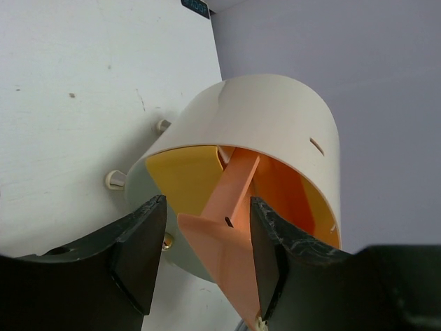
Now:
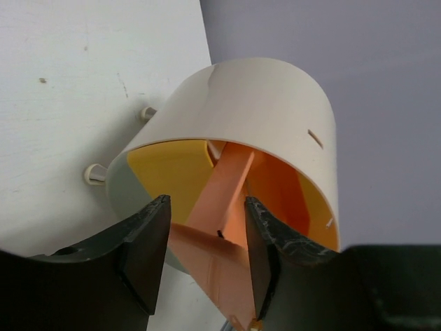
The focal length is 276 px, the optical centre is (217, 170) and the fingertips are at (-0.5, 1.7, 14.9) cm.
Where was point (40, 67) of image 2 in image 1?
[70, 84]
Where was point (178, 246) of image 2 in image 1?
[191, 238]
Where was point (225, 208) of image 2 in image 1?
[233, 204]
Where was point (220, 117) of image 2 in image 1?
[230, 126]
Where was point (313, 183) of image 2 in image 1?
[315, 186]
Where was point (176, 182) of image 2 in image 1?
[189, 184]
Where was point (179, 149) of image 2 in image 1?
[193, 154]
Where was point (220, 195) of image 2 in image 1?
[228, 194]
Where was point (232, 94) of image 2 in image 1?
[241, 106]
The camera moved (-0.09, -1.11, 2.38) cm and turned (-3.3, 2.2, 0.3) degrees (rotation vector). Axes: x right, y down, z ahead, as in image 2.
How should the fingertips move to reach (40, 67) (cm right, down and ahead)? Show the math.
Match in image 1: (70, 84)
Lens distortion: small, but the point shifts too little to triangulate reliably
Depth ≈ 27.2 cm
Right of the camera ≈ -17.7 cm
Down from the camera ≈ -10.3 cm
Offset = (right, down, depth) − fingertips = (-17.7, -10.3, 27.2) − (-0.5, 1.7, 14.9) = (-17.2, -12.0, 12.3) cm
Between the fingers? no
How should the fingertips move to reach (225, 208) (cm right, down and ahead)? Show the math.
Match in image 1: (233, 204)
Lens distortion: small
With the camera's turn undone = (233, 204) rotated by (3.3, -2.2, -0.3) degrees = (222, 188)
Disparity in y = 188 − 208 = -20 px
Pixels from centre = 188 − 170 = 18 px
Depth = (focal length × move down − pixels from centre × move ahead) ÷ disparity = (276 × (-1.11) − 18 × 2.38) ÷ (-20) = (-306.36 − 42.84) ÷ (-20) = -349.2 ÷ (-20) = 17.5 cm
Right of the camera = (x − centre x) × depth ÷ focal length = (225 − 217) × 17.5 ÷ 276 = 0.5 cm
Down from the camera = (y − centre y) × depth ÷ focal length = (208 − 170) × 17.5 ÷ 276 = 2.4 cm
Offset = (right, down, depth) − fingertips = (0.5, 2.4, 17.5) − (-0.5, 1.7, 14.9) = (1.0, 0.7, 2.6) cm
Between the fingers? no
